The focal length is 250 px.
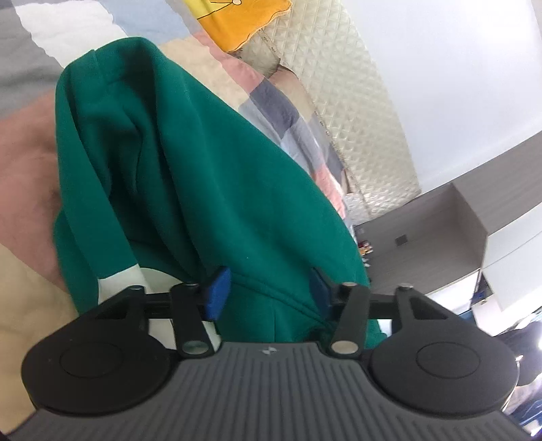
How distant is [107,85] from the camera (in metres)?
0.118

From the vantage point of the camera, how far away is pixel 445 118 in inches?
43.92

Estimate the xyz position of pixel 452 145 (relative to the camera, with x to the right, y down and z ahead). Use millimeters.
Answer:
(1096, -411, 1214)

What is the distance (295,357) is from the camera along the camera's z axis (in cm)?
5.6

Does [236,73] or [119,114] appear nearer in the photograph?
[119,114]

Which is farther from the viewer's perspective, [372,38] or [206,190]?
[372,38]

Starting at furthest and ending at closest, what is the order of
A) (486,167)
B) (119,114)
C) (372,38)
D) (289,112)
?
(486,167) > (372,38) > (289,112) > (119,114)

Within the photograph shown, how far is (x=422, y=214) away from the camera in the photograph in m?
1.479

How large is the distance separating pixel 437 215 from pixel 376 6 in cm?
134.7

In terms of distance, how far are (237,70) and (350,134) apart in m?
0.670

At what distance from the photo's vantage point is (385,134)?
3.687 feet

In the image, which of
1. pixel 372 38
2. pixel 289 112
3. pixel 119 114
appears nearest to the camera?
pixel 119 114

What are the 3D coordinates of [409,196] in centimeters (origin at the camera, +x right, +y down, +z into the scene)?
(82.8, -9.9, 137.6)

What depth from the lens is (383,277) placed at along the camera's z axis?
160.6 centimetres

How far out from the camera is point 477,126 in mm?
1105

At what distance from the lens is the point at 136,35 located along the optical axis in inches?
12.46

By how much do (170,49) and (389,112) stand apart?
1.023m

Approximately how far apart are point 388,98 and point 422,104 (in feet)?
0.843

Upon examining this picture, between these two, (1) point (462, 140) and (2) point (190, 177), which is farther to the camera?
(1) point (462, 140)

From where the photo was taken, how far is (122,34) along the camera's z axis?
0.279 metres

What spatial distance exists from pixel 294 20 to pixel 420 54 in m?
0.659

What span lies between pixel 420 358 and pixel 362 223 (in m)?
1.545

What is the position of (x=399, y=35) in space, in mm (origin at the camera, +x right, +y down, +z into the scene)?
(602, -836, 871)
